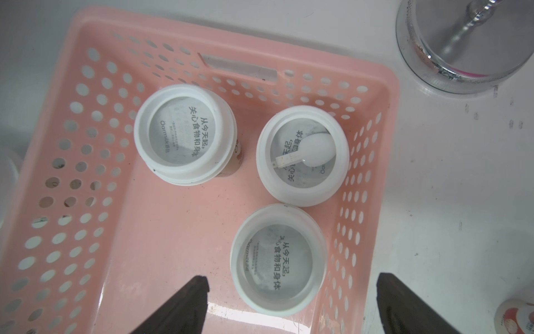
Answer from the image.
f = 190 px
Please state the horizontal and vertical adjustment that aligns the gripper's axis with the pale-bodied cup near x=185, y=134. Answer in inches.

Go 3.0 inches left and 2.0 inches up.

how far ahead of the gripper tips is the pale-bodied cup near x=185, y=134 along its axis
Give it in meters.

Around 0.076 meters forward.

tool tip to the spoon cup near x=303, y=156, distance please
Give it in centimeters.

Something like 8.0 centimeters.

